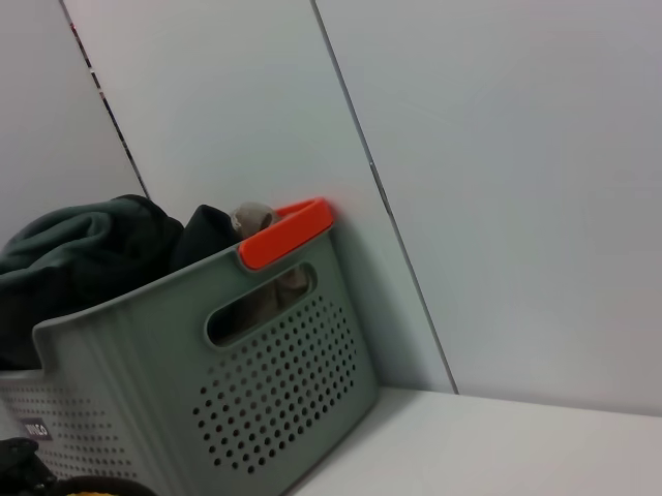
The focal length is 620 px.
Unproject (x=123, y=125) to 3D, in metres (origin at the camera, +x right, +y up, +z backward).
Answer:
(-0.258, 0.149, -0.758)

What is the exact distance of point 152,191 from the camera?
0.775m

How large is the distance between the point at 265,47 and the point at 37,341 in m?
0.293

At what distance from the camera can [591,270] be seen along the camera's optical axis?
405 mm

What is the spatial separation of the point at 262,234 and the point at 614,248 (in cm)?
24.0

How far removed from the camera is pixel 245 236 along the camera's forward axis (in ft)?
1.681

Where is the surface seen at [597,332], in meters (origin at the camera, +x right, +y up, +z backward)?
(0.173, -0.055, -0.420)

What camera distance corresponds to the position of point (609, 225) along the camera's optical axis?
384mm

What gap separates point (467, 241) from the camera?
0.463 meters

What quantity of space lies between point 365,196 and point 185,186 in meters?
0.282

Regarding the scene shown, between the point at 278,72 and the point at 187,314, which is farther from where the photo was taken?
the point at 278,72

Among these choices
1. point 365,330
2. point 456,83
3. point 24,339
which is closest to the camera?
point 456,83

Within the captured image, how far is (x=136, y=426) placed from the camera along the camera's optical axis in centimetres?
41.9

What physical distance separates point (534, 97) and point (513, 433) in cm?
23.6

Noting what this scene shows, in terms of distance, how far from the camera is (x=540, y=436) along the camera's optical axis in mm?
440

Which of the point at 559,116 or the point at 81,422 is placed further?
the point at 81,422

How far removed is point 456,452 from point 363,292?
168 mm

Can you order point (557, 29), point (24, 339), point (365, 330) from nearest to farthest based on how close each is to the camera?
point (557, 29) → point (24, 339) → point (365, 330)

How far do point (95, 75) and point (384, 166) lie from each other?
0.447 metres

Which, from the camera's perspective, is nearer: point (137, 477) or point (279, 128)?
point (137, 477)

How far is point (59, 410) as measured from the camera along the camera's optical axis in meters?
0.472

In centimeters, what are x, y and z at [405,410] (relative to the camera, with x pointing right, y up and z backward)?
(5.9, -14.0, -54.6)

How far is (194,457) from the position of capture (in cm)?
43.0
